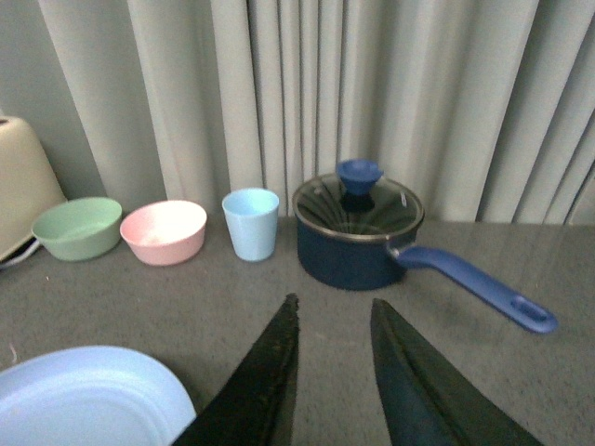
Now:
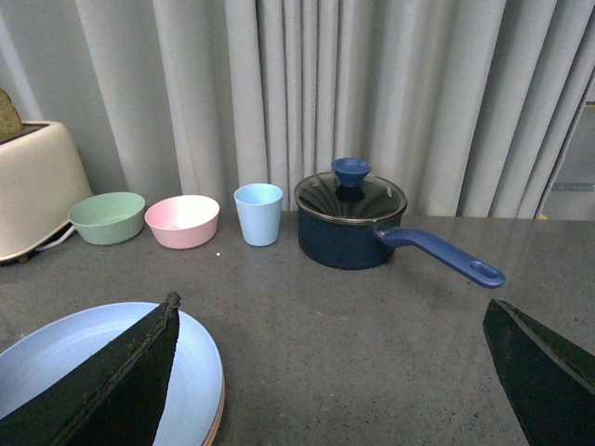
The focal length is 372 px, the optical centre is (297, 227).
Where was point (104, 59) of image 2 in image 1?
[68, 45]
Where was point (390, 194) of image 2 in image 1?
[405, 203]
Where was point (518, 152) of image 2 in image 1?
[549, 151]
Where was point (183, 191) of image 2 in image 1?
[167, 193]
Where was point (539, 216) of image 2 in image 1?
[571, 221]
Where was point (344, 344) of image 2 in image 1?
[353, 393]
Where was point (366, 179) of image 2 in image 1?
[376, 184]
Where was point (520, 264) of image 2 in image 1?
[553, 282]
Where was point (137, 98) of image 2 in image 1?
[110, 91]
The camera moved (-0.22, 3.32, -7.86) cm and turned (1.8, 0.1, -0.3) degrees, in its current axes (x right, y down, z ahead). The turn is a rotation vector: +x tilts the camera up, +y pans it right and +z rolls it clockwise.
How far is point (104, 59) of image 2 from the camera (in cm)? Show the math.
In image 1: (68, 45)
Lens distortion: small
Without the rotation = (68, 45) rotated by (-1.8, -0.1, 0.3) degrees = (71, 58)
Disparity in x = 71 − 104 = -33 px
Pixels from centre = 71 − 297 = -226 px
Depth = (focal length × move right − pixels from centre × move ahead) / disparity = (372 × (-0.22) − (-226) × (-7.86)) / (-33) = (-81.84 − 1776.36) / (-33) = -1858.2 / (-33) = 56.3 cm
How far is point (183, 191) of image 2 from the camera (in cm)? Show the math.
In image 1: (167, 193)
Lens distortion: small
Without the rotation = (167, 193) rotated by (-1.8, -0.1, 0.3) degrees = (167, 204)
Disparity in x = 167 − 183 = -16 px
Pixels from centre = 167 − 297 = -130 px
Depth = (focal length × move right − pixels from centre × move ahead) / disparity = (372 × (-0.22) − (-130) × (-7.86)) / (-16) = (-81.84 − 1021.8) / (-16) = -1103.64 / (-16) = 69.0 cm
